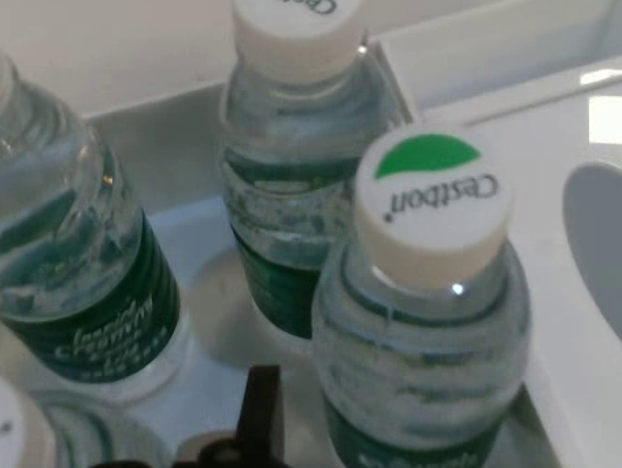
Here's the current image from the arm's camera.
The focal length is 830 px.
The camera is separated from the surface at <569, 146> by 11.9 in.
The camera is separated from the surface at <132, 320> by 11.2 in.
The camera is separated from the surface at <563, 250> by 11.1 in.
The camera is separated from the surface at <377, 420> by 8.7 in.
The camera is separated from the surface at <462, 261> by 6.5 in.
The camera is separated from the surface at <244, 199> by 9.6 in.
